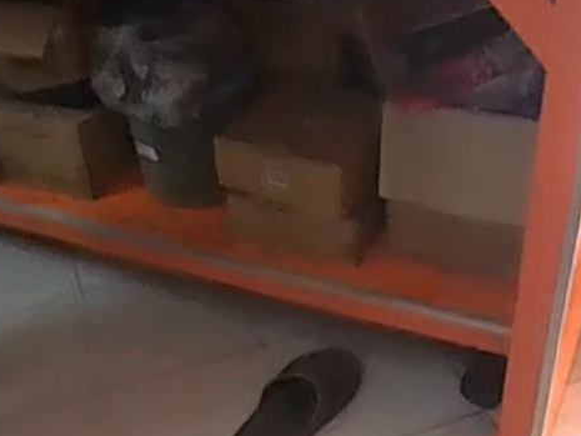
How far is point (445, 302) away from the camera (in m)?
1.32

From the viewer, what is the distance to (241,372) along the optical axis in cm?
141.1

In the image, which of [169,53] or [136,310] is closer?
[169,53]

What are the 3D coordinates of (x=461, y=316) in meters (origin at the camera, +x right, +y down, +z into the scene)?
(0.259, 0.150, 1.319)

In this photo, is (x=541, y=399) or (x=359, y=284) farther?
(x=359, y=284)

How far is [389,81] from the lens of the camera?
122.3cm

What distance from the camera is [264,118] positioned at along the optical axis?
138.4 cm

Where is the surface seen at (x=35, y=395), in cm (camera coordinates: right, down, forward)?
(-41.5, 28.9, 139.8)

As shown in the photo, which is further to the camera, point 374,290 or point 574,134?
point 374,290

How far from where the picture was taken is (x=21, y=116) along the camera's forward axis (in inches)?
59.12

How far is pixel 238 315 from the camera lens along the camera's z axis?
151.0 centimetres

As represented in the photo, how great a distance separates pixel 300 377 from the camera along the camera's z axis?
139.0 cm

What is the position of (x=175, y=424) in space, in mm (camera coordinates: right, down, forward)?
(-182, 327, 1366)

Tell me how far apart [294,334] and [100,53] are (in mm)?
554

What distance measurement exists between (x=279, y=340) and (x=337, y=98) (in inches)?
16.21

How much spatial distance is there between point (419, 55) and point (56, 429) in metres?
0.80

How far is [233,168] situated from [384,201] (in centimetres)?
24.6

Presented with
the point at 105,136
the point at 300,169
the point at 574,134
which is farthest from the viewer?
the point at 105,136

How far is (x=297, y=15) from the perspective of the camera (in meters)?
1.46

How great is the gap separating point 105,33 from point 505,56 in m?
0.60

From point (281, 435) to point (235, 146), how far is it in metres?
0.46

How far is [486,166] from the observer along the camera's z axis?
48.98 inches

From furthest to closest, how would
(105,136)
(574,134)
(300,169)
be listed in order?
(105,136) > (300,169) > (574,134)
